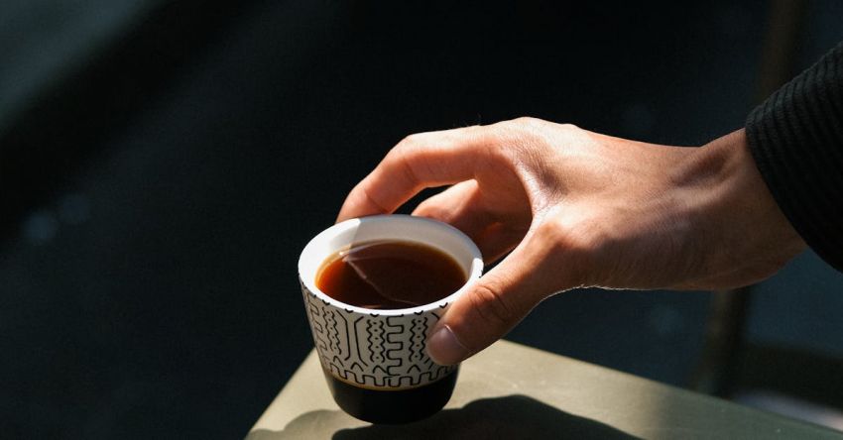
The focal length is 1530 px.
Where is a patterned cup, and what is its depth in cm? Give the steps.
Position in the image: (382, 336)
Endpoints: (382, 421), (384, 215)
Size in the image = sqrt((384 - 382)^2 + (421 - 215)^2) = 206 px
Physical size: about 8.4 cm
Depth = focal length * physical size / size in the image = 1530 * 8.4 / 206 = 62.4 cm
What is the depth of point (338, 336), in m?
0.607
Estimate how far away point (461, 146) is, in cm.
69.4
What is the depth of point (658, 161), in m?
0.663
